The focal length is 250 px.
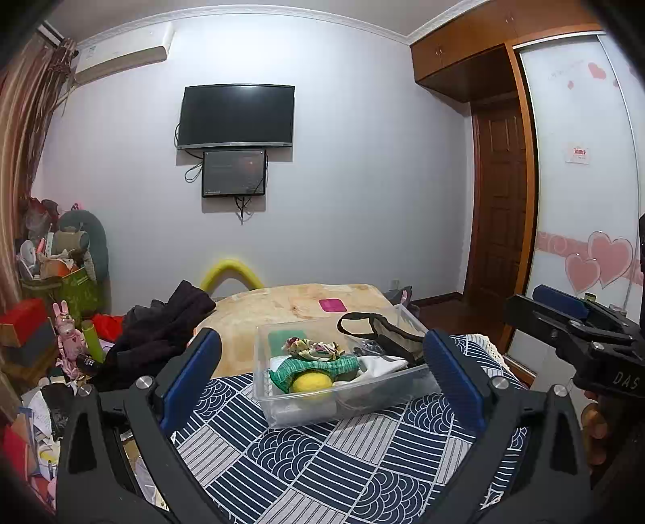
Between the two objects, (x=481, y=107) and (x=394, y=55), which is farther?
(x=481, y=107)

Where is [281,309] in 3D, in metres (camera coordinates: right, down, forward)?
(-0.134, 0.158, 0.777)

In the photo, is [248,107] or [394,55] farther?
[394,55]

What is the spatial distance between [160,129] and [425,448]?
1828mm

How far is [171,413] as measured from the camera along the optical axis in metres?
0.062

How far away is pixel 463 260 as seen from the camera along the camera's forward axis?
7.153ft

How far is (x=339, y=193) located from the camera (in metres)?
1.648

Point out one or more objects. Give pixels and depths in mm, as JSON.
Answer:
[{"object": "bin", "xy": [343, 407], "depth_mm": 267}, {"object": "bed", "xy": [282, 306], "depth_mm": 802}, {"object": "floral scrunchie", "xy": [312, 347], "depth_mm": 296}, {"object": "pink square", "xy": [332, 305], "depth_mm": 876}, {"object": "yellow ball", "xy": [311, 382], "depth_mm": 265}]

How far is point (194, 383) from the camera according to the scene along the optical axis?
83 mm

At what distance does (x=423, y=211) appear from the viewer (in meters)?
1.911

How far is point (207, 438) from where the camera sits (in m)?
0.234

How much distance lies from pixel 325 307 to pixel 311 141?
1.148 metres

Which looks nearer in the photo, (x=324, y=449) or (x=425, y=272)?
(x=324, y=449)

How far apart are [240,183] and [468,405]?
4.911 ft

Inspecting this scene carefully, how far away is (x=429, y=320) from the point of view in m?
1.904

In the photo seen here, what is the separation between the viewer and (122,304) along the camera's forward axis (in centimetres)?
130.9

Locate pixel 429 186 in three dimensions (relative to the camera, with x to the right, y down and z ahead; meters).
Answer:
(0.896, -0.620, 1.879)

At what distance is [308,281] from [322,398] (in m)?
1.478
